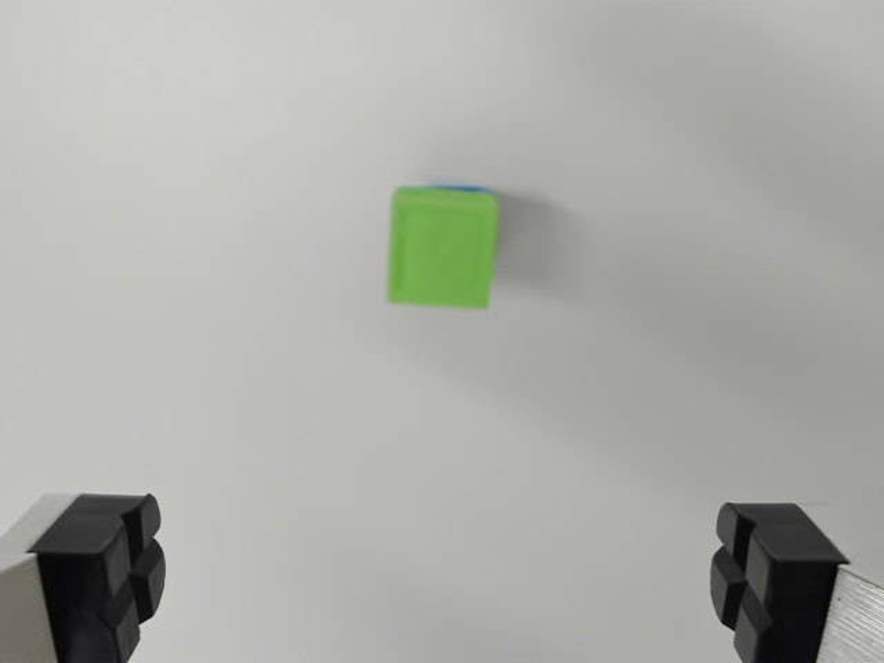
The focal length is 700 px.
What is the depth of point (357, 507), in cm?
51.2
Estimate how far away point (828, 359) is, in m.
0.481
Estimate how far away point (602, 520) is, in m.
0.513
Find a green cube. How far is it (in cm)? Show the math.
Pixel: (444, 231)
Edge pixels: (391, 243), (493, 249)
Apparent size = sqrt((493 - 391)^2 + (249 - 243)^2) = 102 px
Real size: about 5.2 cm
Distance from the camera = focal length * real size / apparent size = 700 * 5.2 / 102 = 35.7 cm
